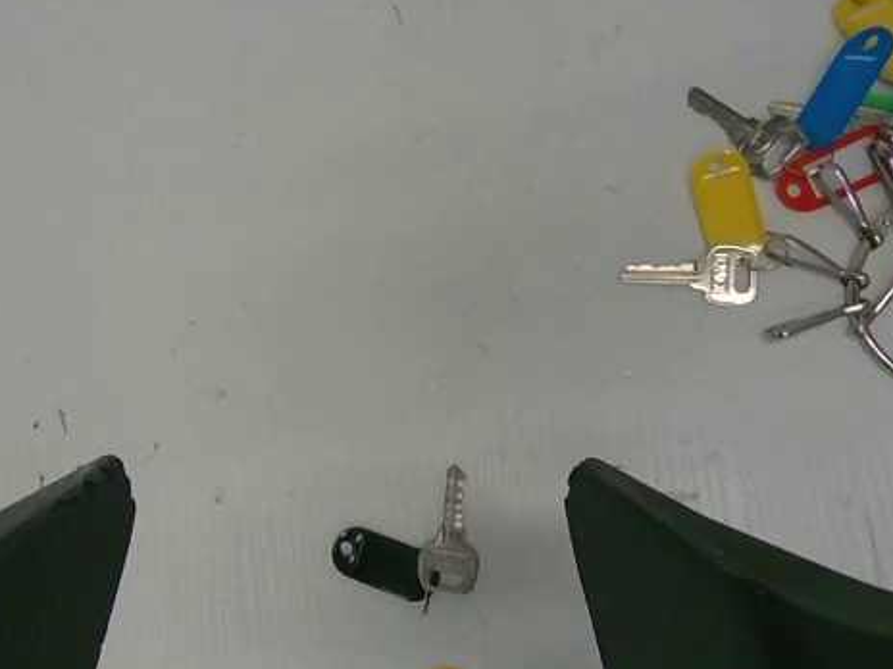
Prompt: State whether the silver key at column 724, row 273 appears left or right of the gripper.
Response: Right.

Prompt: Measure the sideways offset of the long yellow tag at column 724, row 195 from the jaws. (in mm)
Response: Right: 151 millimeters.

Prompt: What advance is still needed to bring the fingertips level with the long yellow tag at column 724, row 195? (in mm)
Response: 172 millimeters.

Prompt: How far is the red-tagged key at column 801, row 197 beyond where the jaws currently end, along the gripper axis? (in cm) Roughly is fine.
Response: 17 centimeters.

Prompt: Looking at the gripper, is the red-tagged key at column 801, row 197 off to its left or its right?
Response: Right.

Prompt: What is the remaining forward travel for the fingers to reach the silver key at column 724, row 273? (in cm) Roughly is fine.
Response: 15 centimeters.

